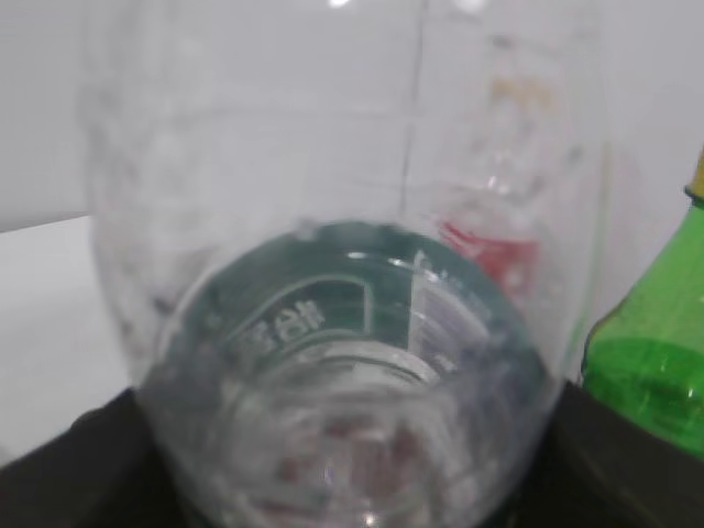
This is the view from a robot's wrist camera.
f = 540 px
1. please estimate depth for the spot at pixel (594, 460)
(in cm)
6.7 centimetres.
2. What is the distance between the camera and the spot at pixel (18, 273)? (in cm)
45.5 centimetres.
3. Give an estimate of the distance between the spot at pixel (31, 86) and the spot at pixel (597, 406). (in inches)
16.5 inches.
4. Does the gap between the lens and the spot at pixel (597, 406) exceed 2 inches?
Yes.
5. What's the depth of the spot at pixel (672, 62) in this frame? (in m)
0.343 metres.
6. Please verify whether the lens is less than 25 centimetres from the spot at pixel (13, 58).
No.
